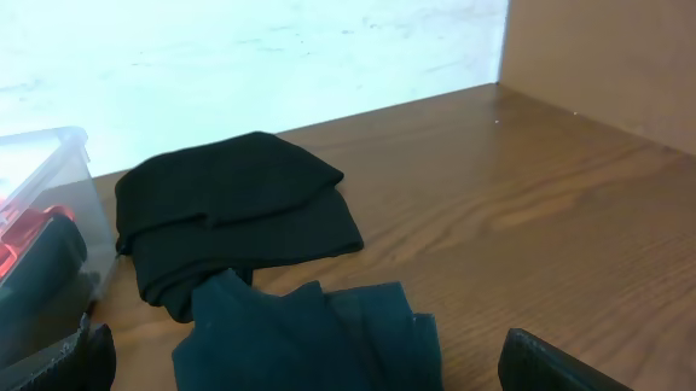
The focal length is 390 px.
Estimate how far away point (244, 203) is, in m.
0.379
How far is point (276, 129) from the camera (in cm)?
58.6
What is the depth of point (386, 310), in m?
0.283
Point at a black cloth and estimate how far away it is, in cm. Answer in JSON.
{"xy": [231, 205], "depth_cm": 37.5}
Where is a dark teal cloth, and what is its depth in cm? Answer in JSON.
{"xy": [309, 363], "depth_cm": 23.5}
